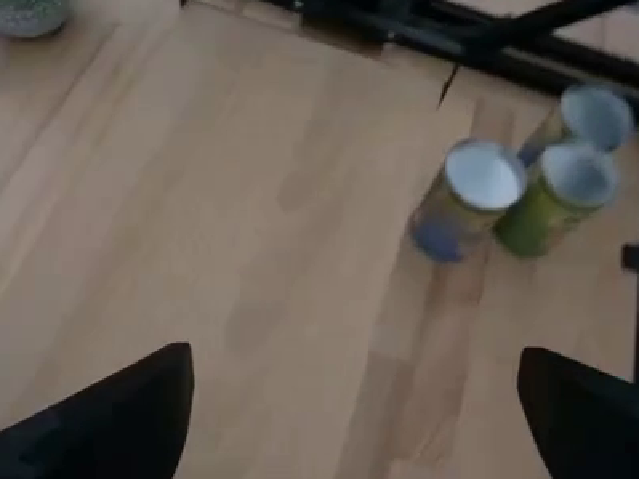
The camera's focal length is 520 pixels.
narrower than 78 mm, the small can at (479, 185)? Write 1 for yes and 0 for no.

1

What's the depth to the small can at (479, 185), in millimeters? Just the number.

407

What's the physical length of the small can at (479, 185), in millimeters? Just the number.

112

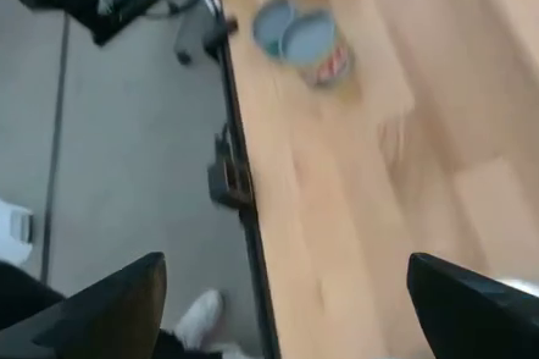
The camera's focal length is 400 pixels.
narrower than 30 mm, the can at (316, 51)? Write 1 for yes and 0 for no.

0

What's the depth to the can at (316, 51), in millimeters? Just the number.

401

